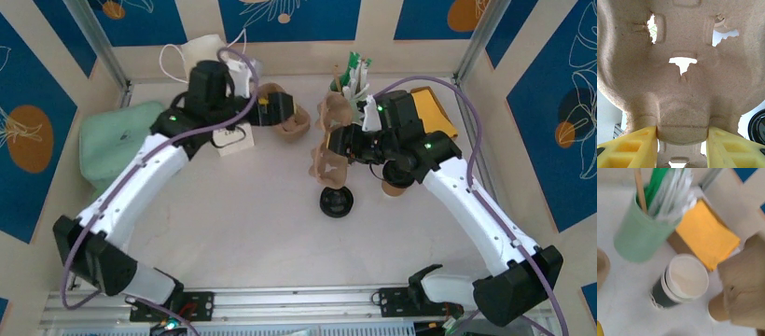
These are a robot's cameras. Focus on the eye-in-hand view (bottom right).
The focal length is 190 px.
### Distance between pixel (x=666, y=227) and the takeout coffee at (x=682, y=282) please
Roughly is fine.
109 millimeters

### The small brown cup at (x=717, y=308) or pixel (x=760, y=260), which one's closer?
pixel (x=760, y=260)

### Q: distance between the small brown cup at (x=717, y=308) and pixel (x=650, y=168)? Roughly is fine.
472 millimeters

### depth of the takeout coffee at (x=682, y=282)
Roughly is fine.
344 millimeters

### What distance is pixel (x=636, y=265) from the camera at? Roughly is fine.
462 millimeters

### Tell me the distance between the camera and pixel (x=650, y=168). Roughly is fine.
617 millimeters

### Which is nearer to the camera, would you say: pixel (x=741, y=301) or pixel (x=719, y=281)?
pixel (x=741, y=301)

